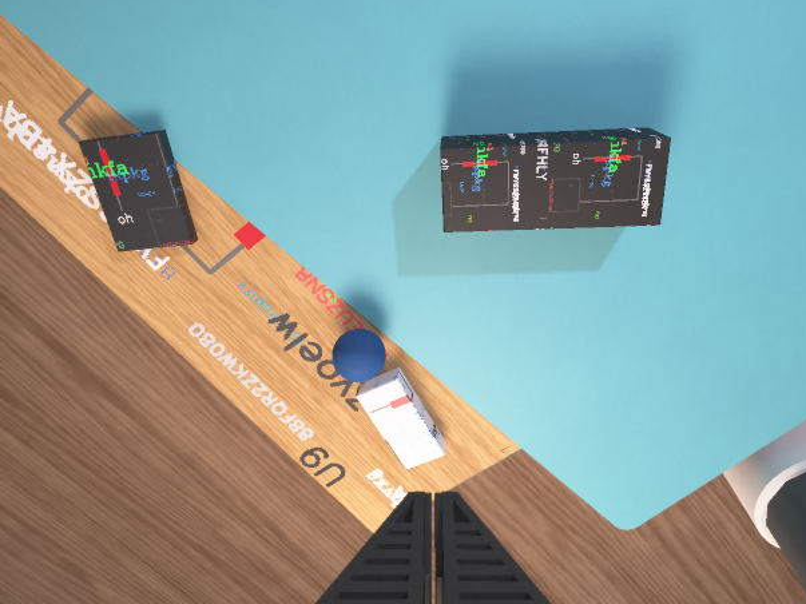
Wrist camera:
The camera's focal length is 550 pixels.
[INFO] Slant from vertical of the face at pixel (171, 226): 90 degrees
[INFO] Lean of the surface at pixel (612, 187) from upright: 90 degrees
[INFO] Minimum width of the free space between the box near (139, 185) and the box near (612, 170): 0.152 m
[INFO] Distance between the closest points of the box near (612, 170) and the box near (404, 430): 0.111 m
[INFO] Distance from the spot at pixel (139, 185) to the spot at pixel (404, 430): 0.224 m
